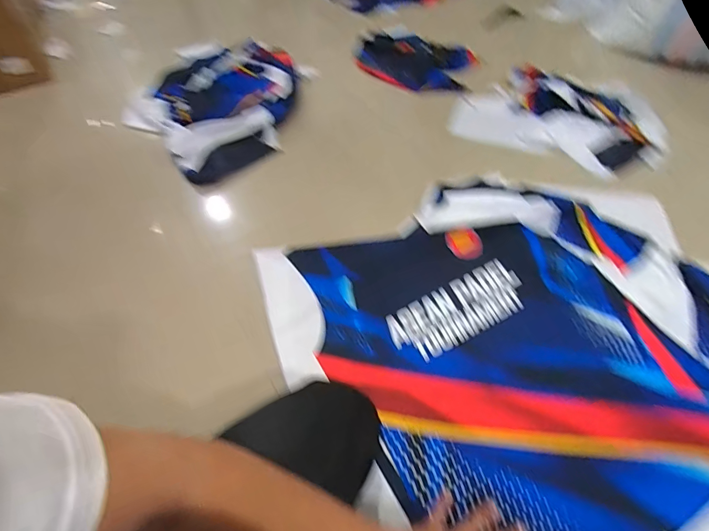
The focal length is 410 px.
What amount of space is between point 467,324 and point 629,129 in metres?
0.727

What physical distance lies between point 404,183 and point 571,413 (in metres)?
0.768

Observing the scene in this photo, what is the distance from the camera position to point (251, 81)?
119.8 centimetres

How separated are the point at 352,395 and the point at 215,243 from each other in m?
0.723

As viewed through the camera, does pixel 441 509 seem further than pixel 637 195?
No

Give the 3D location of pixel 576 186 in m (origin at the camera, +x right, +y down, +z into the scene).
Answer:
(0.588, -0.211, 1.073)

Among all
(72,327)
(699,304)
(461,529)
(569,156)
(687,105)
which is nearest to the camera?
(461,529)

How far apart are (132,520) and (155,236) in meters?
0.907

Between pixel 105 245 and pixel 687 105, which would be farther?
pixel 687 105

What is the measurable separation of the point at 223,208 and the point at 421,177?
0.580 meters

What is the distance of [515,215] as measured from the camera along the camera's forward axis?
2.752 feet

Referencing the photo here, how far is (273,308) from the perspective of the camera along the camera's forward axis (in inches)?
28.92

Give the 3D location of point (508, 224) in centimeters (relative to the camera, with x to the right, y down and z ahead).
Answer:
(31.7, -8.4, 83.6)

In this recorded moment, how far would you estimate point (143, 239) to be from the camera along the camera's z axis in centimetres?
104.2

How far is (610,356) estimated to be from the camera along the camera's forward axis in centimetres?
68.2

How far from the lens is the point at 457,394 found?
0.674m

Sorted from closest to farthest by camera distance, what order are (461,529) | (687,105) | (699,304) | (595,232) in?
1. (461,529)
2. (699,304)
3. (595,232)
4. (687,105)

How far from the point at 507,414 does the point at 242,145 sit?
2.893ft

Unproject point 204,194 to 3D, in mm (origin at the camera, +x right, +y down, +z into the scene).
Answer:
(-373, -176, 1004)

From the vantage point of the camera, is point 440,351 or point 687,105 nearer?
point 440,351

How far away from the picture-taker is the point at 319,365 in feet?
2.312

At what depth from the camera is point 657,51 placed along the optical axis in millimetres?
1328

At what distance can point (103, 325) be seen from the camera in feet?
3.204
